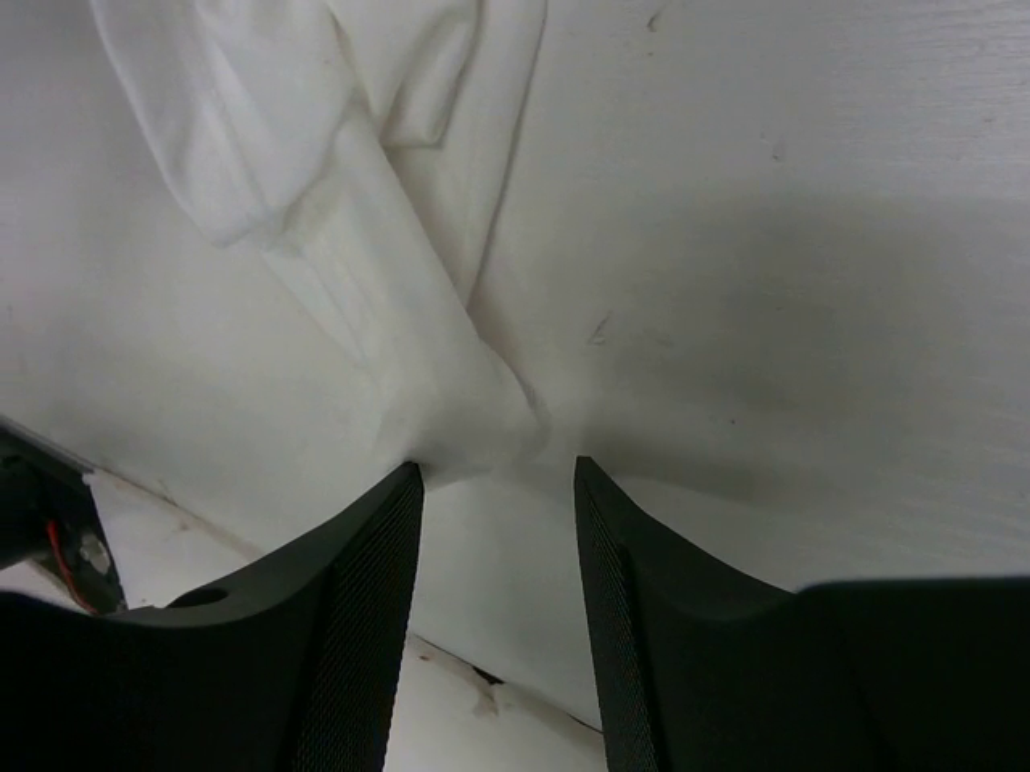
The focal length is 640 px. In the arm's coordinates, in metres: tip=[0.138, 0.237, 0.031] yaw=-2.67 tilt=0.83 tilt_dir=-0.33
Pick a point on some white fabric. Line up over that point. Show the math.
White fabric: at (313, 84)
Spot straight below the gripper: (533, 453)
Error right in the picture ≈ -0.040 m
Error up in the picture ≈ 0.087 m
Picture right, in the arm's axes = (cos(yaw), sin(yaw)) = (cos(-2.67), sin(-2.67)) = (-0.891, -0.454)
Picture up, in the arm's axes = (-sin(yaw), cos(yaw)) = (0.454, -0.891)
Move = error right × picture right + error up × picture up = -0.040 × (-0.891, -0.454) + 0.087 × (0.454, -0.891) = (0.075, -0.059) m
Target = tip + move = (0.138, 0.237) + (0.075, -0.059) = (0.213, 0.178) m
Length of the move = √(0.075² + (-0.059)²) = 0.095 m
Lined up before moving (within 0.02 m)? 0.095 ≥ 0.02, so no
